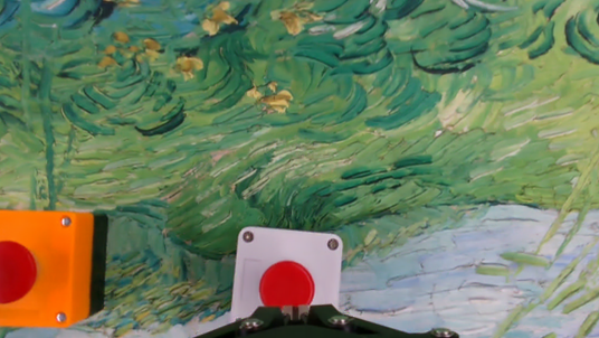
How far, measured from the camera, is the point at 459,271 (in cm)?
41.0

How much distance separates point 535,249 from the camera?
41.2cm

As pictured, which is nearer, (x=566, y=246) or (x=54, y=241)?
(x=54, y=241)

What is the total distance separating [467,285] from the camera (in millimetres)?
409

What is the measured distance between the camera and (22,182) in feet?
1.346

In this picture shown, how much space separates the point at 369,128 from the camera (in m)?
0.420

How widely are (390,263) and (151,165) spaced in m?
0.211

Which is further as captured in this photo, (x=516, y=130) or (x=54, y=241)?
(x=516, y=130)

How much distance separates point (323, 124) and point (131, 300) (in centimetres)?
21.1

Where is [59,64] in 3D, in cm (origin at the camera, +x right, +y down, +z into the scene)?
(-19.7, -8.6, 42.1)

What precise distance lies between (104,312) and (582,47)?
1.478 ft

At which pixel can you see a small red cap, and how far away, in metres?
(286, 281), 0.312 metres

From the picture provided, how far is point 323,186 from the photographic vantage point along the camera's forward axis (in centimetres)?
41.5

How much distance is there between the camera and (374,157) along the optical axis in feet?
1.370

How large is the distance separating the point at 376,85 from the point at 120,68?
0.212 m

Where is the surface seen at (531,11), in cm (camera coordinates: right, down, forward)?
(19.5, -13.2, 43.1)

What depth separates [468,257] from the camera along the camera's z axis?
0.411 meters
